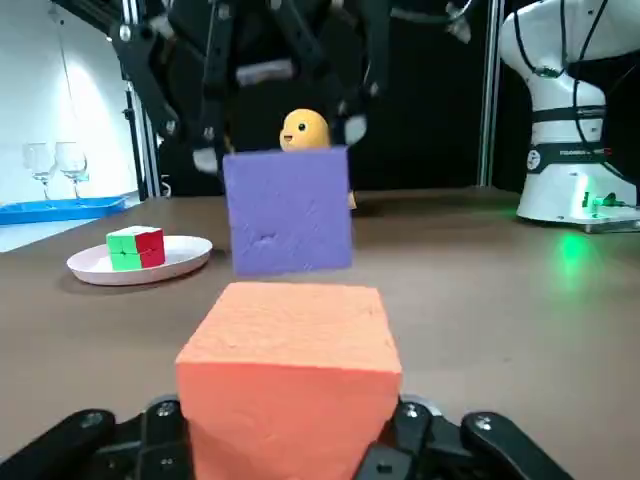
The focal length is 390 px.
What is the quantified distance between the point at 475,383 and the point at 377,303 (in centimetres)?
15.9

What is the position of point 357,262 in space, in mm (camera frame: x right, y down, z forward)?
(49, 23, 533)

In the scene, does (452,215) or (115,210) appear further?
(115,210)

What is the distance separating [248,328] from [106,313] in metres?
0.330

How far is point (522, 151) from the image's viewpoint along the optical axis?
1.183 m

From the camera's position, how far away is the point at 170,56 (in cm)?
25.9

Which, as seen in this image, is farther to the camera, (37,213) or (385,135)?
(385,135)

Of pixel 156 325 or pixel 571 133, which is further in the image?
pixel 571 133

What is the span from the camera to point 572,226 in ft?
2.302

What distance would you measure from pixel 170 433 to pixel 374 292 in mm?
82

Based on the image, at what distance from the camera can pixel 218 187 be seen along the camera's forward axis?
136.0cm

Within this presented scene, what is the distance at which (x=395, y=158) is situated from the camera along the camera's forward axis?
136.5 centimetres

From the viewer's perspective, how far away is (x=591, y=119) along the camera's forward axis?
661mm

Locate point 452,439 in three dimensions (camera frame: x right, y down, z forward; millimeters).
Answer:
(34, 51, 100)

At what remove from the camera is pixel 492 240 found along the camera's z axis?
62.7 cm

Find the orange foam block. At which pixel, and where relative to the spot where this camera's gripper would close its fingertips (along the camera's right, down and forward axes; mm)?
[289,371], offset (0, -18, -55)

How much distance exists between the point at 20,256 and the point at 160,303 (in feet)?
1.253

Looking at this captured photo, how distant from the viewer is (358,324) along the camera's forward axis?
123 millimetres
